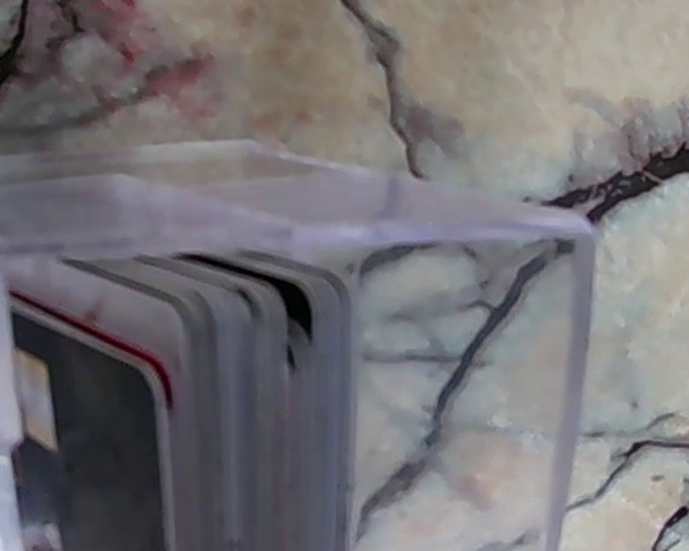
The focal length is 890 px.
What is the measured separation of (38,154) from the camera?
0.135 metres

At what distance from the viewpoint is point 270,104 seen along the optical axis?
0.148m

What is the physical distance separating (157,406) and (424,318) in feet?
0.309

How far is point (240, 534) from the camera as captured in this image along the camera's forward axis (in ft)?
0.286

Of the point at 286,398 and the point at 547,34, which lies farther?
the point at 547,34

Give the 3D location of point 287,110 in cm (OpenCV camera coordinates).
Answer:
(-0.9, -2.8, 14.9)

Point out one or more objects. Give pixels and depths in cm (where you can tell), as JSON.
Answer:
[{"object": "clear case", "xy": [451, 434]}, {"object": "credit cards", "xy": [240, 473], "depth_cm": 8.6}]

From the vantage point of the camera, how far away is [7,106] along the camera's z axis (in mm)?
132

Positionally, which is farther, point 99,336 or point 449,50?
point 449,50

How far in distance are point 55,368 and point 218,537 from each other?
2.4 cm

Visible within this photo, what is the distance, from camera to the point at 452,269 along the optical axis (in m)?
0.169

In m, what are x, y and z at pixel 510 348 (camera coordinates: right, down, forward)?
(0.034, 0.015, 0.178)

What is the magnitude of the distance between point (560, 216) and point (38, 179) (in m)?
0.101

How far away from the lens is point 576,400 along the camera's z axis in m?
0.188

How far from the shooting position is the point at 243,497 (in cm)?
8.6

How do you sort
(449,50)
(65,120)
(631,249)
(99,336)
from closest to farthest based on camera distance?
(99,336), (65,120), (449,50), (631,249)

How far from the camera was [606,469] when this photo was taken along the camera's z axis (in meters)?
0.198

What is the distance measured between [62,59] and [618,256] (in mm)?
119
